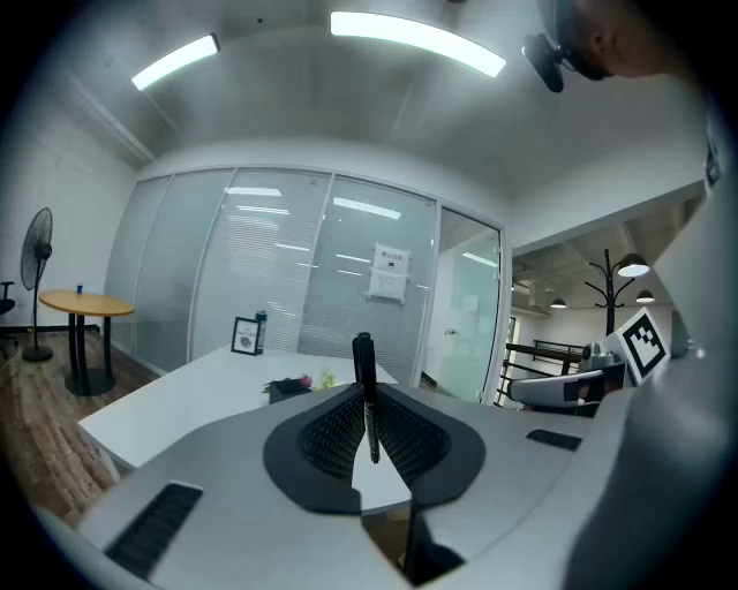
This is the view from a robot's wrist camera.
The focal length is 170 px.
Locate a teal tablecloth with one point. There isn't a teal tablecloth in this view.
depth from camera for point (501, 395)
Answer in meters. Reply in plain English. Looks like 1.66 meters.
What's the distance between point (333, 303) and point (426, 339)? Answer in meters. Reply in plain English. About 0.89 meters.
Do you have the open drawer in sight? no
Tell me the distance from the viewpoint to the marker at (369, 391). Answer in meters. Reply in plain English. Depth: 0.10 meters.
